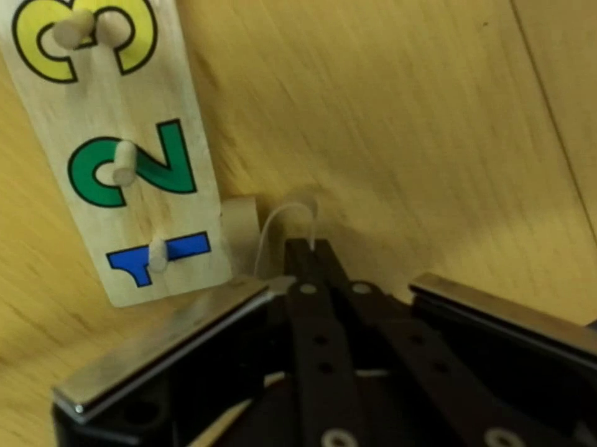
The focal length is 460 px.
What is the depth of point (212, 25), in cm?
14.7
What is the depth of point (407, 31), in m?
0.156
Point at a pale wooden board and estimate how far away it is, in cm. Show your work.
Location: (104, 94)
Endpoints: (47, 154), (200, 118)
Apparent span = sqrt((200 - 47)^2 + (154 - 118)^2) = 157 px
Physical span: about 5.2 cm
Depth = focal length * physical span / apparent span = 460 * 5.2 / 157 = 15.2 cm
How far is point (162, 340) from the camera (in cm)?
10.3
